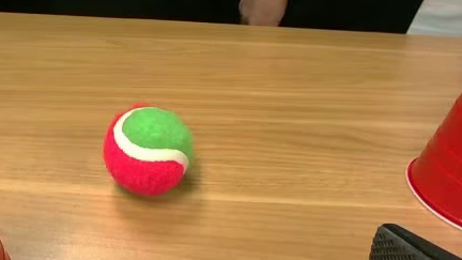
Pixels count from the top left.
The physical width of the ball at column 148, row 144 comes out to 2.5 inches.
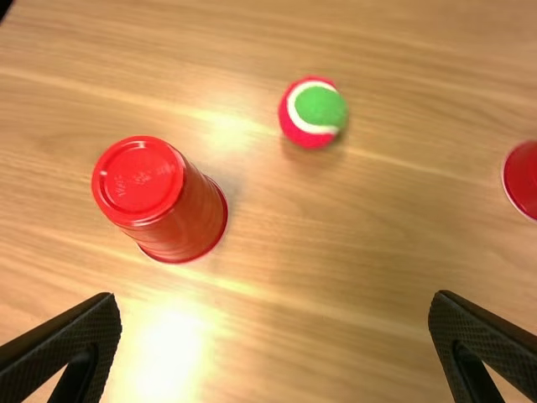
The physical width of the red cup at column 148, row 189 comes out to 2.5 inches.
